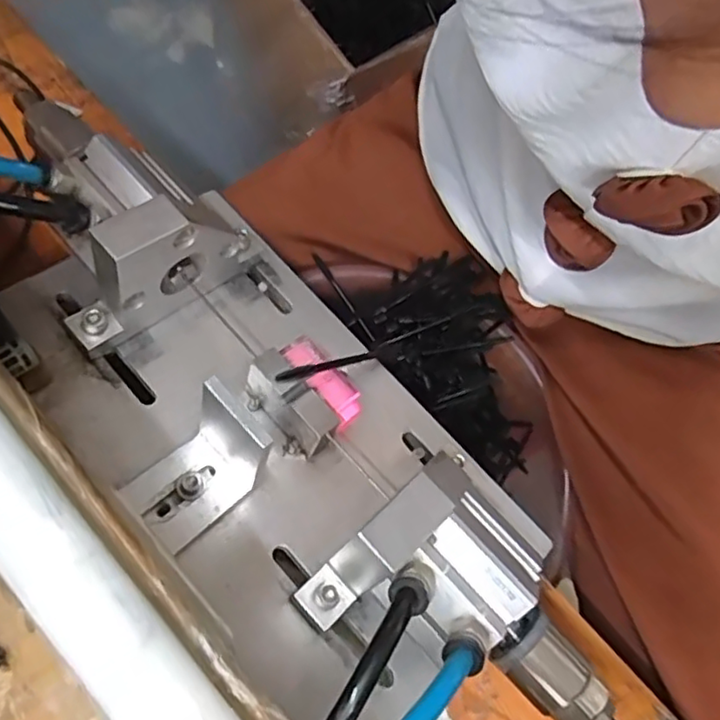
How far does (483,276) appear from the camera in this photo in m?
0.554

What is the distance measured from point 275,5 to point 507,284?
1.668 feet

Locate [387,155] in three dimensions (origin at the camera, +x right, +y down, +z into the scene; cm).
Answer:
(2.2, -16.7, 51.4)

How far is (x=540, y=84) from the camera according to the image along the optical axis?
0.841 ft

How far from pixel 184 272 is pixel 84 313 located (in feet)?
0.167

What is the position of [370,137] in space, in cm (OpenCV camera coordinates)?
(0.9, -18.4, 52.3)

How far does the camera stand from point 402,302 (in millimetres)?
550

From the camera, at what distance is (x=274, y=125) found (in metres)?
0.877

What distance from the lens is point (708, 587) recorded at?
1.335 feet

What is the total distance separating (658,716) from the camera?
1.056ft

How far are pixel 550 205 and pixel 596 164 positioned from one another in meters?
0.081

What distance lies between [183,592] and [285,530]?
95mm

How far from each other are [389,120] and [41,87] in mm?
261

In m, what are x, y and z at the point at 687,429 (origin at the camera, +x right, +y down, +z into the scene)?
(0.229, 0.048, 0.442)

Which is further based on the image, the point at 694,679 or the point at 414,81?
the point at 414,81

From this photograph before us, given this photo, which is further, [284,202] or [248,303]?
[284,202]

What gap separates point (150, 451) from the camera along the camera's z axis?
0.957ft

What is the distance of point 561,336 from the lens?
0.502 metres

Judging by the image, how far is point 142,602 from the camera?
0.617 feet

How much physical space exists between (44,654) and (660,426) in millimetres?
402

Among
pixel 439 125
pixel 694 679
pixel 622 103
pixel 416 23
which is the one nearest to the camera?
pixel 622 103

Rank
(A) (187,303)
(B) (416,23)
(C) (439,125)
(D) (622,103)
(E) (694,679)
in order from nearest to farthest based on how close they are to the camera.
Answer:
(D) (622,103) → (A) (187,303) → (E) (694,679) → (C) (439,125) → (B) (416,23)

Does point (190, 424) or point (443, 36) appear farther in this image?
point (443, 36)
